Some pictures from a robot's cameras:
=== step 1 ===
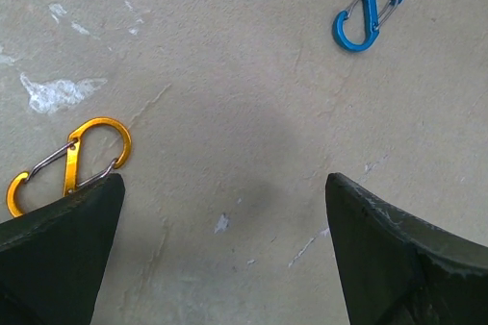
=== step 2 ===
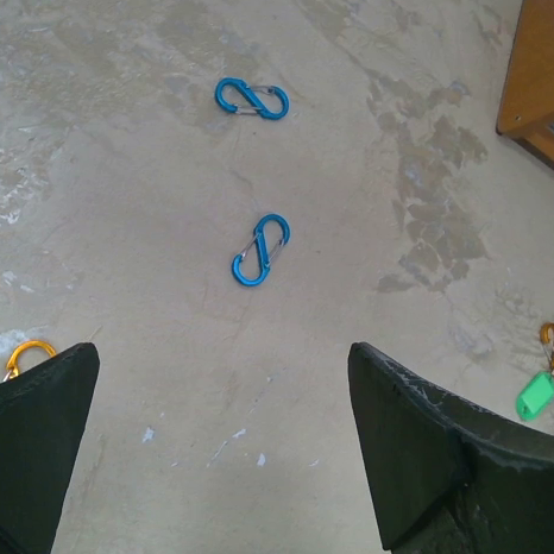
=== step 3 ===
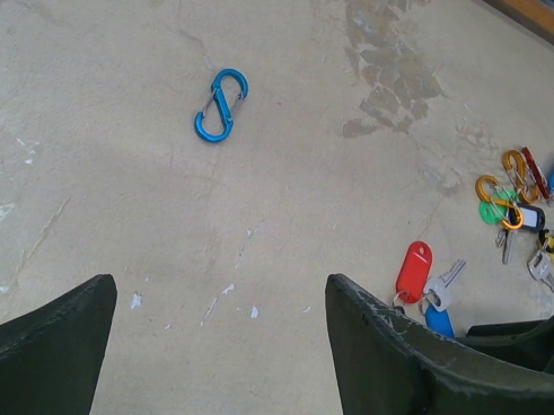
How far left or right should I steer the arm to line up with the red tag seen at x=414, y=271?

Right: 13.3 centimeters.

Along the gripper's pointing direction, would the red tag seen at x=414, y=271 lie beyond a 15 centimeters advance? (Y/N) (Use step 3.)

N.

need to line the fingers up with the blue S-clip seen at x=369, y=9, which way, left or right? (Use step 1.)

Right.

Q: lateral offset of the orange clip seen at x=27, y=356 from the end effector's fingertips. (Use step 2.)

Left: 10.3 centimeters.

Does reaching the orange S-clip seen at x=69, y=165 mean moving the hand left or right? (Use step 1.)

Left.

